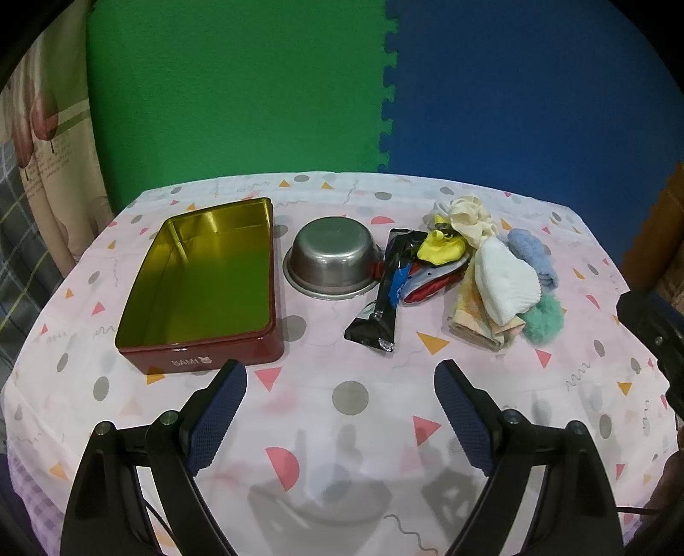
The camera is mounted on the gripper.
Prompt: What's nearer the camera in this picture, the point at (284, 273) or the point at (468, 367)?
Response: the point at (468, 367)

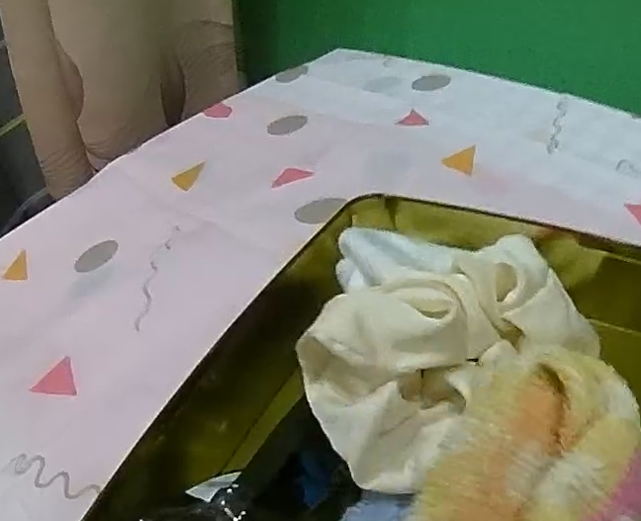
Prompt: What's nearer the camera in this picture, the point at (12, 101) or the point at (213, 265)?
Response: the point at (213, 265)

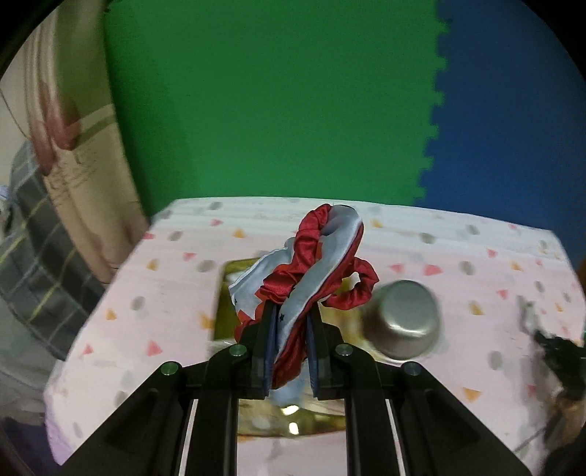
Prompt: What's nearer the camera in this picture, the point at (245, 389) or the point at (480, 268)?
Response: the point at (245, 389)

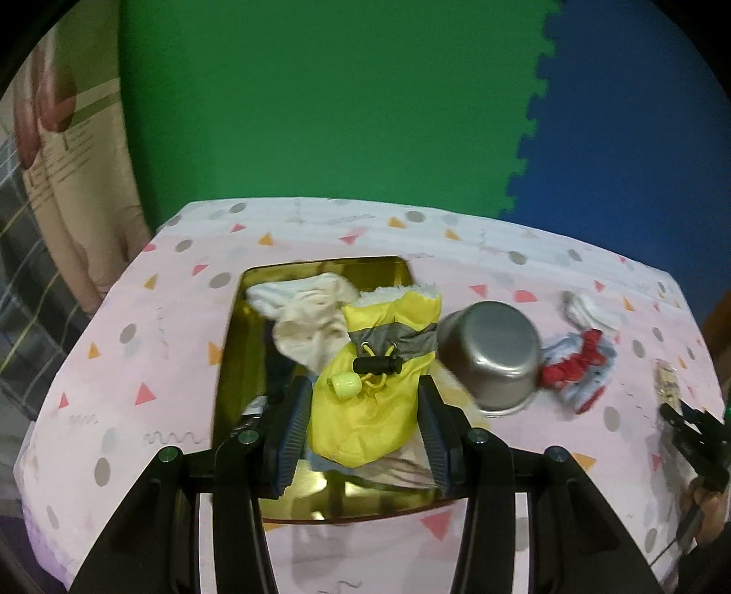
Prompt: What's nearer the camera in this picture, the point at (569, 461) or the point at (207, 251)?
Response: the point at (569, 461)

